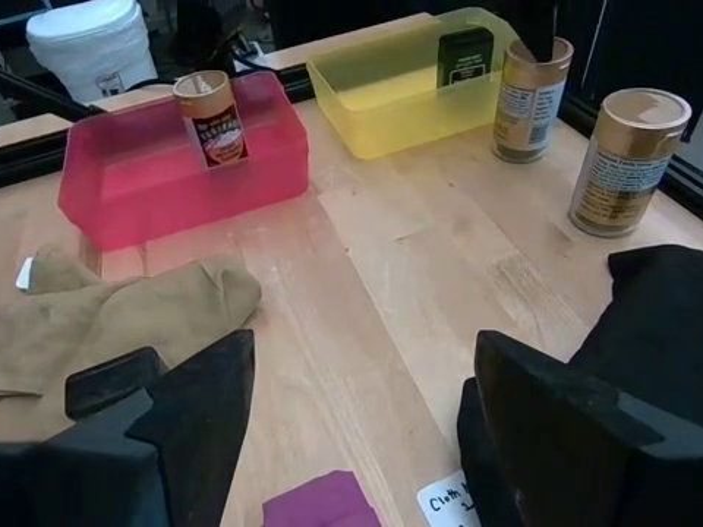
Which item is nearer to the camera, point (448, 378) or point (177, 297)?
point (448, 378)

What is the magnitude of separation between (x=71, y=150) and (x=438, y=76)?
438 mm

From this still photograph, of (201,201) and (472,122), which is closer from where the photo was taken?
(201,201)

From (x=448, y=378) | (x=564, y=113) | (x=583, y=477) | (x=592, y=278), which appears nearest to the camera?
(x=583, y=477)

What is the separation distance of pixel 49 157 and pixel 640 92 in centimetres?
66.7

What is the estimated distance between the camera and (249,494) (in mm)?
305

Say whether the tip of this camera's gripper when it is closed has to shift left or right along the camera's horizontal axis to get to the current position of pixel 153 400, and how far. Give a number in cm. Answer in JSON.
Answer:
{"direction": "left", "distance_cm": 3.3}

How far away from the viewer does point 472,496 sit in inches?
10.70

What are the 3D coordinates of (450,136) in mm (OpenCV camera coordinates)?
(115, -149, 569)

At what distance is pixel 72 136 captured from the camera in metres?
0.53

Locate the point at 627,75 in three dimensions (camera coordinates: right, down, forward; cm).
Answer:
(91.4, -62.6, 163.1)

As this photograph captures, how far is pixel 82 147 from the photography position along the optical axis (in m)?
0.54

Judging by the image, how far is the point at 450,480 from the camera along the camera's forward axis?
302 millimetres

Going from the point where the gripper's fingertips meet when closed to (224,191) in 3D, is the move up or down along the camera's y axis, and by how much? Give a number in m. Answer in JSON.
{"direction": "up", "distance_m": 0.093}

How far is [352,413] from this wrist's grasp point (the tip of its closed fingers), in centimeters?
24.7

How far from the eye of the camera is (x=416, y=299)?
15.98 inches

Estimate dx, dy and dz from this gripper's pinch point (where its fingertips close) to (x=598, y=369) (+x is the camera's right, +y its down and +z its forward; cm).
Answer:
(14.5, 4.5, 18.6)

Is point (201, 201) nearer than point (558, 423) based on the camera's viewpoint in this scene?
No

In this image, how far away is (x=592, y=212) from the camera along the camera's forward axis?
426 mm

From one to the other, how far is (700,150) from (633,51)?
0.58m

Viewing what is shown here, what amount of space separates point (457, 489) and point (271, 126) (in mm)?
471

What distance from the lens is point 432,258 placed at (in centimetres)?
43.7

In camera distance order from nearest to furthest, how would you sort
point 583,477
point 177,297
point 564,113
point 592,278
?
point 583,477, point 177,297, point 592,278, point 564,113

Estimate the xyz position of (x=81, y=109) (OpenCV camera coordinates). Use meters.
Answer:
(-0.346, -0.198, 0.584)

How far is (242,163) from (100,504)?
0.44 meters

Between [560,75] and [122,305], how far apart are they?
443 millimetres

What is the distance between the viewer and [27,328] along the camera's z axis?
1.265 ft
